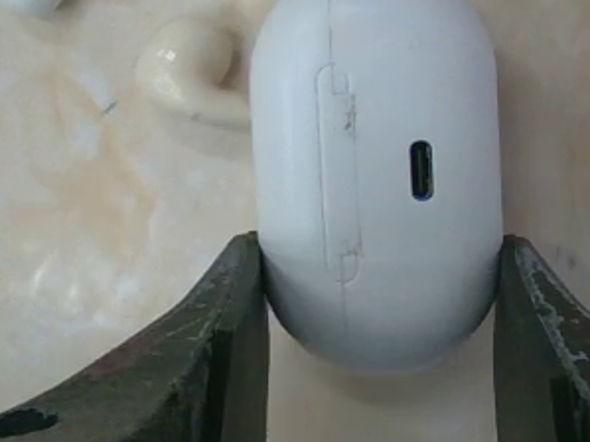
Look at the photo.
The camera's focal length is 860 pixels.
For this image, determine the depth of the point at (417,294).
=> Maybe 13.1 cm.
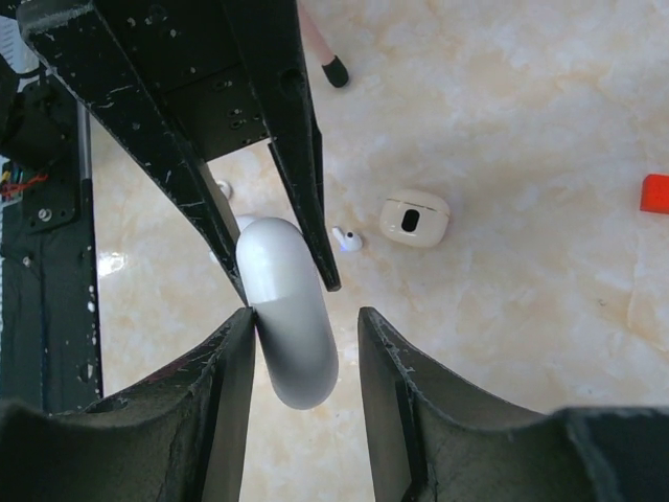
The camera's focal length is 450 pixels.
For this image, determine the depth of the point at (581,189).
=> Maybe 36.2 cm.
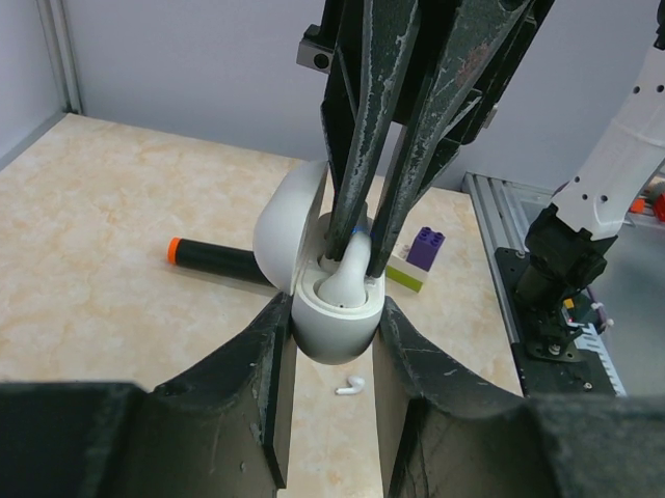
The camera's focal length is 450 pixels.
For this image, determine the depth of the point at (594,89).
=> Maybe 73.1 cm.
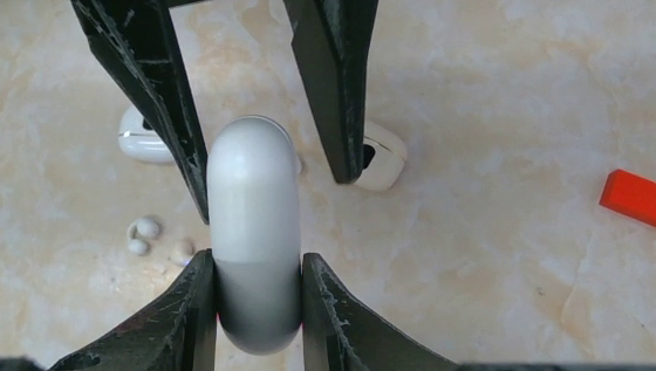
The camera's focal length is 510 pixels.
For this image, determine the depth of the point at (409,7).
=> Maybe 41.8 cm.
